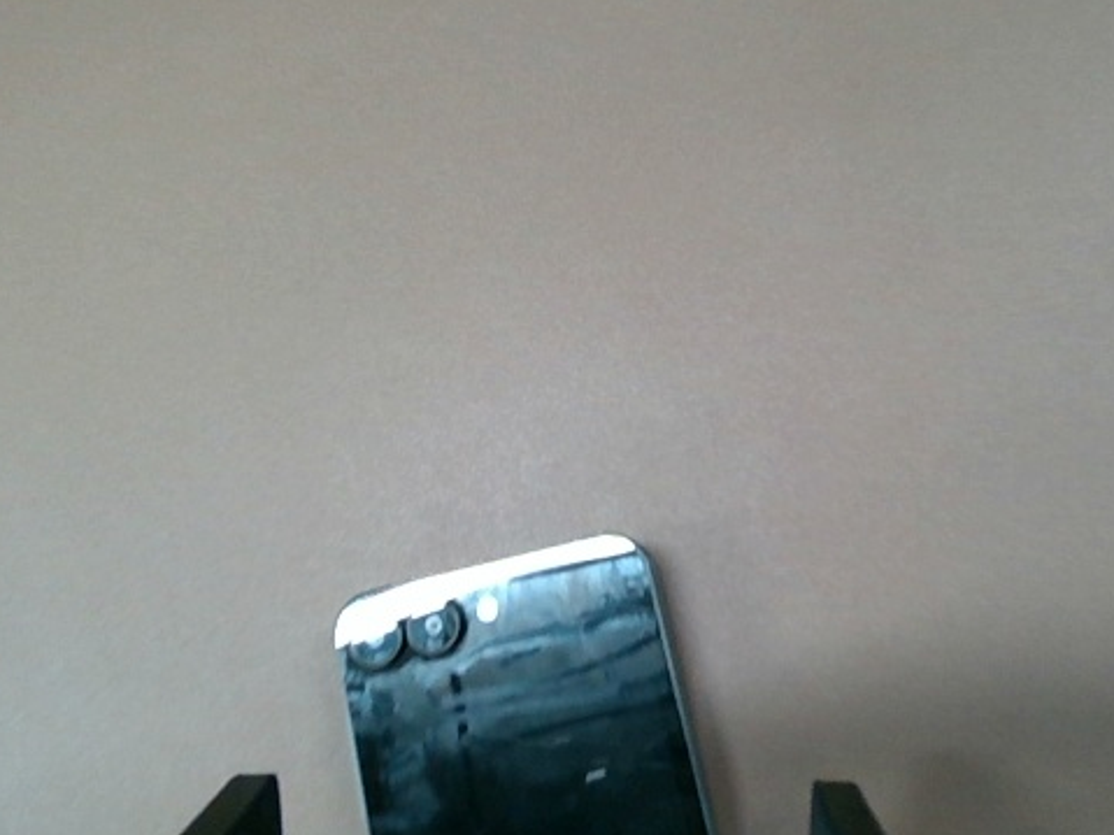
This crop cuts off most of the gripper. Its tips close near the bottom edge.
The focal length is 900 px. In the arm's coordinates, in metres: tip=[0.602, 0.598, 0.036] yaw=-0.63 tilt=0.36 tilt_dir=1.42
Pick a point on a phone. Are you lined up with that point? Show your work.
Phone: at (538, 810)
Going straight down, the gripper lands at: (585, 781)
Gap right in the image ≈ -0.010 m
Gap up in the image ≈ -0.006 m
Image right, in the arm's axes = (cos(yaw), sin(yaw)) = (cos(-0.63), sin(-0.63)) = (0.808, -0.589)
Image up, in the arm's axes = (-sin(yaw), cos(yaw)) = (0.589, 0.808)
Move = gap right × image right + gap up × image up = -0.010 × (0.808, -0.589) + (-0.006) × (0.589, 0.808) = (-0.012, 0.001) m
Goal = tip + move = (0.602, 0.598) + (-0.012, 0.001) = (0.590, 0.599) m
Length of the move = √((-0.012)² + 0.001²) = 0.012 m
Lined up (within 0.02 m)? 0.012 < 0.02, so yes
